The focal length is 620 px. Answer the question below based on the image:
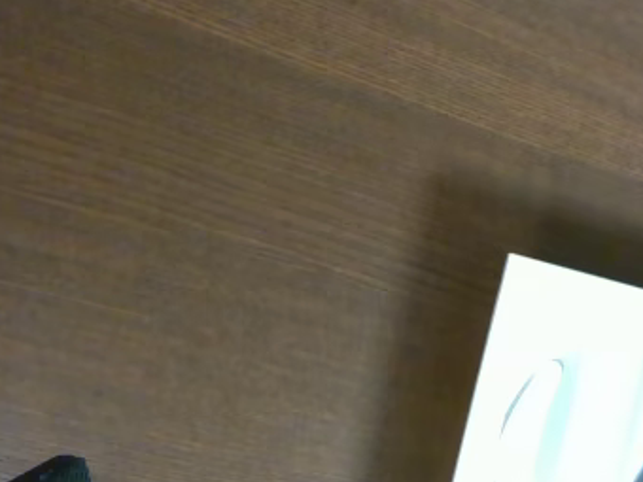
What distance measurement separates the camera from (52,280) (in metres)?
0.32

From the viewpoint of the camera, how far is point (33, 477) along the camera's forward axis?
0.09 meters

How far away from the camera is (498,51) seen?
1.140 ft

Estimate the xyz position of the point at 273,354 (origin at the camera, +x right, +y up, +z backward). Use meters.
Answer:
(-0.025, -0.061, -0.331)

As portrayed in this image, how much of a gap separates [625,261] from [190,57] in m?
0.27

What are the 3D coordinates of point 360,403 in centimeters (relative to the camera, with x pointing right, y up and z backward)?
(2.2, -9.0, -33.4)

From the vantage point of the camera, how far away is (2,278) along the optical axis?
0.32 metres

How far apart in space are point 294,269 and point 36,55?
0.17 metres

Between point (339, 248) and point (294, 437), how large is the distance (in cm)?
10.5

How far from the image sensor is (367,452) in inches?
13.15

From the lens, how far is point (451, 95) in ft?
1.13

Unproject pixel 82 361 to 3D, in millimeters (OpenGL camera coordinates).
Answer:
(-119, -62, -322)

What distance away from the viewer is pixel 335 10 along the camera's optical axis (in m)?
0.34

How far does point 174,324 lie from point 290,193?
91 mm

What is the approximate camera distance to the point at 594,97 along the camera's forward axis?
13.87 inches

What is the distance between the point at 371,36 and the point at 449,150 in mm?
75

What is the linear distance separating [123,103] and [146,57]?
0.03 m

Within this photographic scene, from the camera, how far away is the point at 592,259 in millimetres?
349
